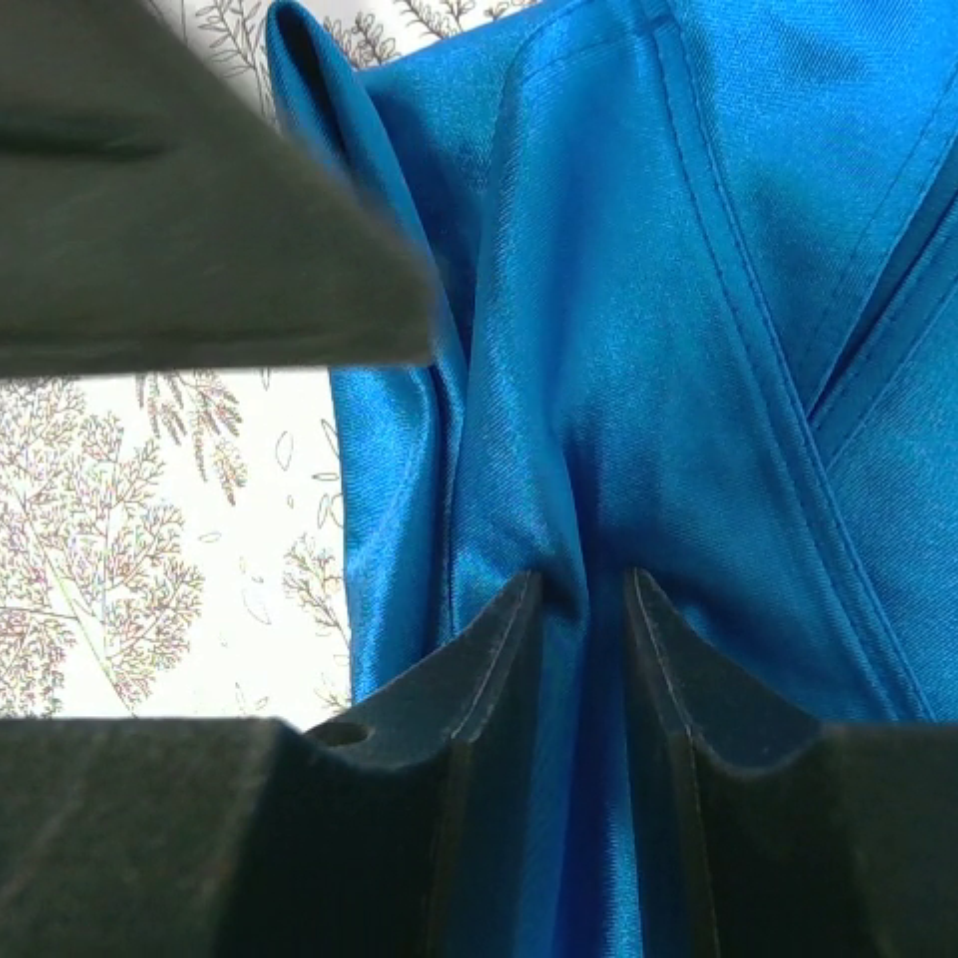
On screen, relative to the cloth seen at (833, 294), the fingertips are lower.
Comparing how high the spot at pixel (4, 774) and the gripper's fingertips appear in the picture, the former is lower.
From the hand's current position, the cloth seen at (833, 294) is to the right.
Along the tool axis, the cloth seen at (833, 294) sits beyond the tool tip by 30 mm.
